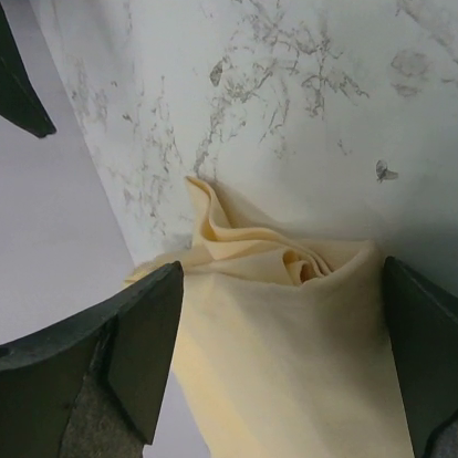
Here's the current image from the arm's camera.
> How far back from the lens is the fabric located at (283, 367)? Tell me briefly.
The distance from the camera to the fabric located at (283, 367) is 16.7 centimeters.
